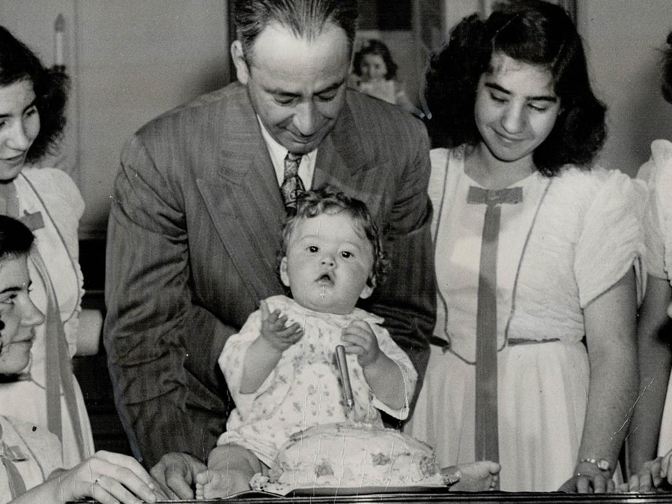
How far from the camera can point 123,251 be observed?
3.14m

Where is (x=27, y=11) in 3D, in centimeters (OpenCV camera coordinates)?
(-78, -61, 320)

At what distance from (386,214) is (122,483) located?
115cm

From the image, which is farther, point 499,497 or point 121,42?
point 121,42

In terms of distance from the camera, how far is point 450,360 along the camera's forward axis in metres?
3.17

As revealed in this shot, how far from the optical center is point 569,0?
10.8 feet

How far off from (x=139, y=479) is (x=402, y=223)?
3.82 ft

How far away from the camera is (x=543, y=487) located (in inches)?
121

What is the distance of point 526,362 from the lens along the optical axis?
312cm

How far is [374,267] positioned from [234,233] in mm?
361

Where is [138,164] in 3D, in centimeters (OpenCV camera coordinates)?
(-49, -22, 316)

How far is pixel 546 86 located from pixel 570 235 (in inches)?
14.9

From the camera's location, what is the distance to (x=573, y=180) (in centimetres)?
317

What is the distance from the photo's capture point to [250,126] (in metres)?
3.11

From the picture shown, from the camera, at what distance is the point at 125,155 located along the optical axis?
10.4 feet

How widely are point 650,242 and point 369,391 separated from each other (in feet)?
2.77

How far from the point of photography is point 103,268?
3.16 m

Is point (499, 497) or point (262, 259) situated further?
point (262, 259)

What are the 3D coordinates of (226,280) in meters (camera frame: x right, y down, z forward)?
(-0.27, 0.07, 3.09)

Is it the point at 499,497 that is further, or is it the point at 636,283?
the point at 636,283

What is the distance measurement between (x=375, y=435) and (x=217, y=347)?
802 mm
